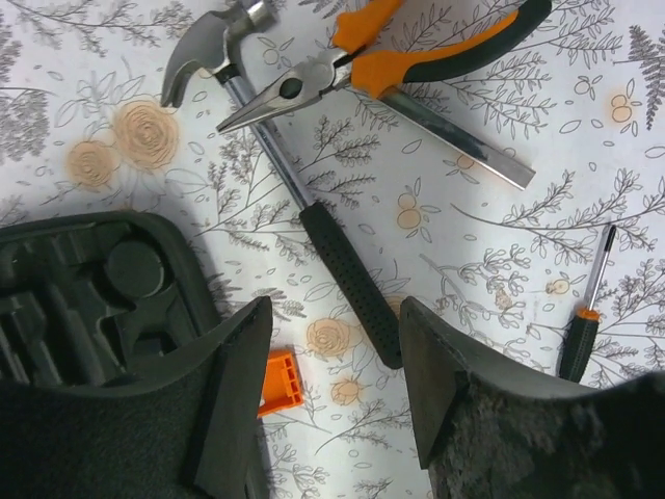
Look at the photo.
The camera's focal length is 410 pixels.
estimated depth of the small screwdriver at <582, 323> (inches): 8.8
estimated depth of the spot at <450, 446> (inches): 3.2
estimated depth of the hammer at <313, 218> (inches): 8.6
